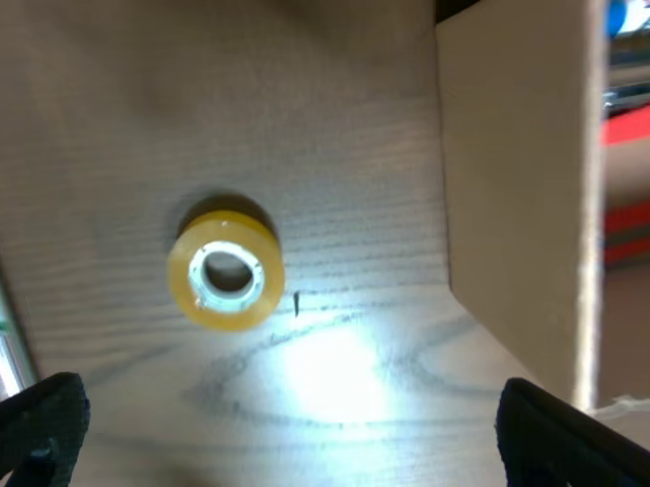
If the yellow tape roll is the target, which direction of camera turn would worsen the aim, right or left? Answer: right
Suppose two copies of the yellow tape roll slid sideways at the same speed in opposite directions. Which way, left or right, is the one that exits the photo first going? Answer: left
